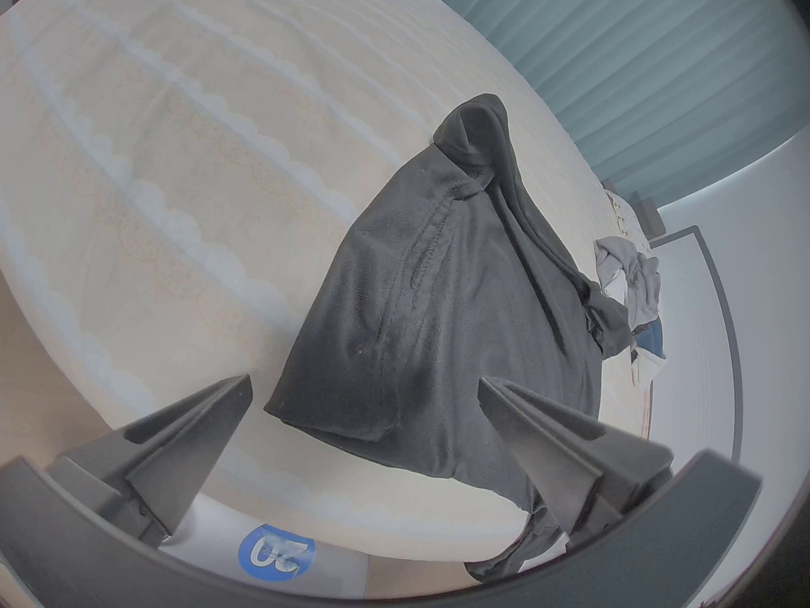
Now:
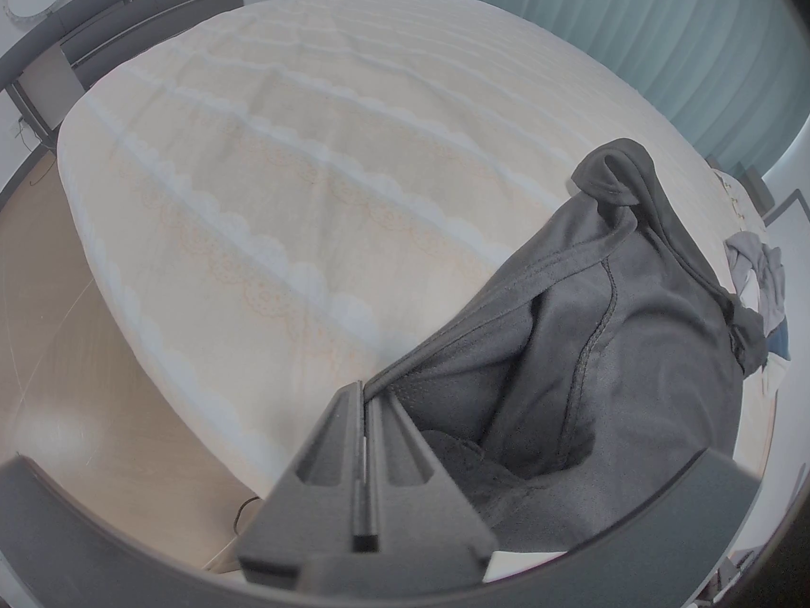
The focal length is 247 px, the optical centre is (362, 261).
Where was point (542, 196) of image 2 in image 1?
[371, 138]
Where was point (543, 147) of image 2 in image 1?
[396, 105]
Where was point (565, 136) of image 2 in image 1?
[428, 104]
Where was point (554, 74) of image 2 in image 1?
[454, 61]
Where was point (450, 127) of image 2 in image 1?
[302, 70]
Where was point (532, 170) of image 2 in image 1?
[371, 118]
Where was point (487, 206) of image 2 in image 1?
[306, 134]
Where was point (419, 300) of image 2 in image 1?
[207, 193]
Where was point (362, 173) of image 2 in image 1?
[199, 92]
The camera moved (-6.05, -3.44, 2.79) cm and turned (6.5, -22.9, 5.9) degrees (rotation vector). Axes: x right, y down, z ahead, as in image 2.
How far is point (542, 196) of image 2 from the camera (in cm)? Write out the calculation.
Match in image 1: (371, 138)
Lens distortion: too large to triangulate
Estimated depth: about 15.5 cm
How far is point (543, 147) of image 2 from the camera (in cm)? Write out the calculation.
Match in image 1: (396, 105)
Lens distortion: too large to triangulate
Estimated depth: about 18.3 cm
